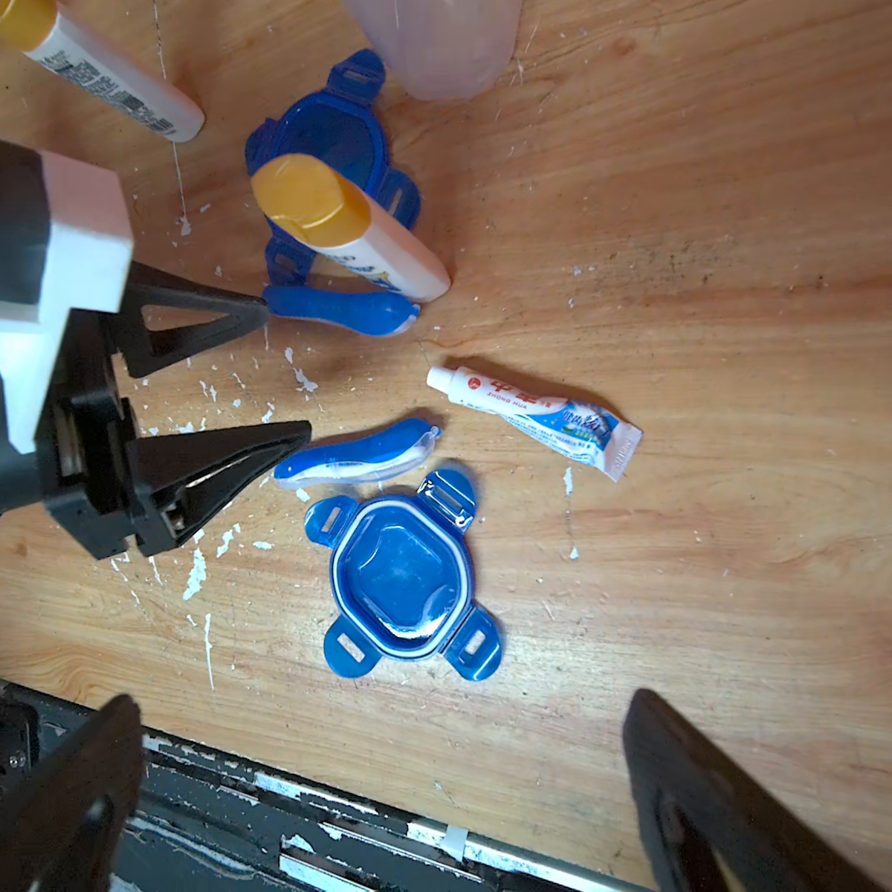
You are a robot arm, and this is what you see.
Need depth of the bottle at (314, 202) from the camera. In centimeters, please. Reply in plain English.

16.9 centimeters from the camera.

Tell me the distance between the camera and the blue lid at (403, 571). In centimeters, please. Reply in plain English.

Estimated at 28.5 centimeters.

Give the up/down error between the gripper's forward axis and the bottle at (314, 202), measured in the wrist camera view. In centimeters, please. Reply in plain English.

Jog 7.8 centimeters up.

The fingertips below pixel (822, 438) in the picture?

Yes.

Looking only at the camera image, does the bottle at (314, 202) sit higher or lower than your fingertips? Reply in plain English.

The bottle at (314, 202) is higher in the camera image.

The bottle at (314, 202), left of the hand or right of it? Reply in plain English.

Left, as far as I can tell.

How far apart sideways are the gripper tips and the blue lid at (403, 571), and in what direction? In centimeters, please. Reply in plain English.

That's 0.8 centimeters to the right.

